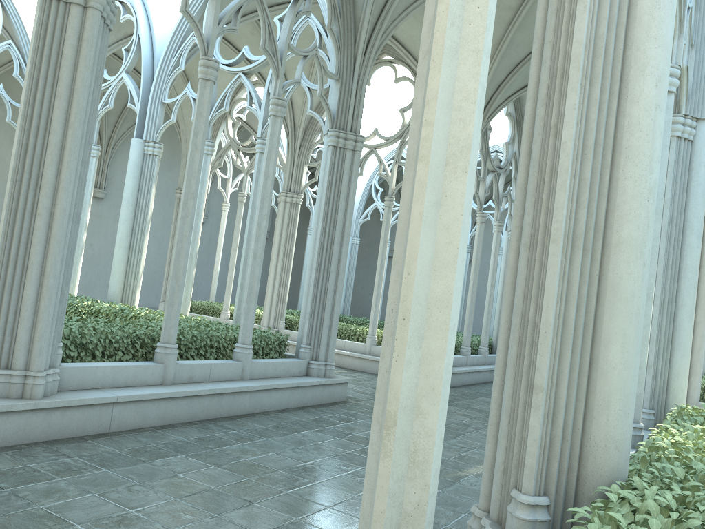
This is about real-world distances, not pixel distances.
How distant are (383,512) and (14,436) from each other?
4621 mm

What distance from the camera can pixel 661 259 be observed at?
6696 millimetres

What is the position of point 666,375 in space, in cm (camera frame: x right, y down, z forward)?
(344, 121, 669)

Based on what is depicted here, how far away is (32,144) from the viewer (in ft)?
17.3

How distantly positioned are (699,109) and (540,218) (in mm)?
5153

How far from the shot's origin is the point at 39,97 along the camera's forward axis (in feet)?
17.4

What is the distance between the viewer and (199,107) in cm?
692

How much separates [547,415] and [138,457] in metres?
3.74

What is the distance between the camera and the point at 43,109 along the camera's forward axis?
5.30 m

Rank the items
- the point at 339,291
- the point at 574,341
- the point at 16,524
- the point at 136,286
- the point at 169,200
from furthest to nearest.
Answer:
the point at 169,200, the point at 136,286, the point at 339,291, the point at 16,524, the point at 574,341

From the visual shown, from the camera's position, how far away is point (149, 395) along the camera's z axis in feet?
20.1

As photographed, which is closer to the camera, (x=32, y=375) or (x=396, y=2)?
(x=32, y=375)

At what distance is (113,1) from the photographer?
5768 mm

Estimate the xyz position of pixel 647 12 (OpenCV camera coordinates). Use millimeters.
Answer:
(1390, -1186, 2877)

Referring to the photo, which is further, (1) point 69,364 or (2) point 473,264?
(2) point 473,264

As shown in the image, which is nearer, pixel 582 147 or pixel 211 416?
pixel 582 147

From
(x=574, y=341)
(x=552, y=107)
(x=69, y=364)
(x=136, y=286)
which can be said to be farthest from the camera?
(x=136, y=286)

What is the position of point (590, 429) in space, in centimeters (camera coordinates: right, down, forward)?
(109, 75, 278)

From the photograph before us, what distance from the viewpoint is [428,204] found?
156 centimetres

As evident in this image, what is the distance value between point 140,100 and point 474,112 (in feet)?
38.0

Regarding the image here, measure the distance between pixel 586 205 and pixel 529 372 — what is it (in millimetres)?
816

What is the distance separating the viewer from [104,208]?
66.7 ft

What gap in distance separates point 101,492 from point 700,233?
6.45 m
